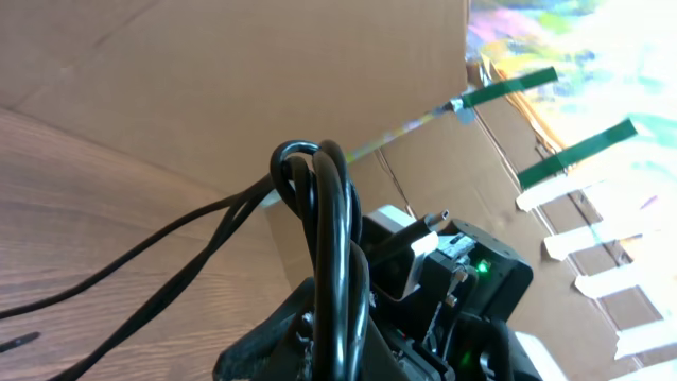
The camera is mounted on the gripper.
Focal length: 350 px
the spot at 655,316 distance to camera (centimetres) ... 79.9
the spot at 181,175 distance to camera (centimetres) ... 84.5
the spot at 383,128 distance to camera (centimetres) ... 104.3
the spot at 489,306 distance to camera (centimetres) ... 26.7
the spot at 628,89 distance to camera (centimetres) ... 93.9
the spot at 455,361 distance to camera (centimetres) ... 27.2
